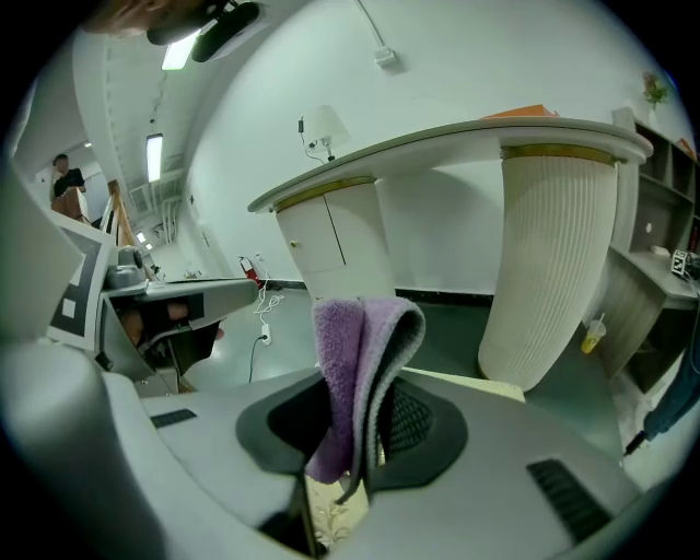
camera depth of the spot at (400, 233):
0.838 metres
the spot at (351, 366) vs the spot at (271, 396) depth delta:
0.021 metres
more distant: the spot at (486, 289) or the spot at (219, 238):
the spot at (219, 238)
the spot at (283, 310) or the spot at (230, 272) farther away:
the spot at (230, 272)
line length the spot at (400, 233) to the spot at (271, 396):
0.887 metres
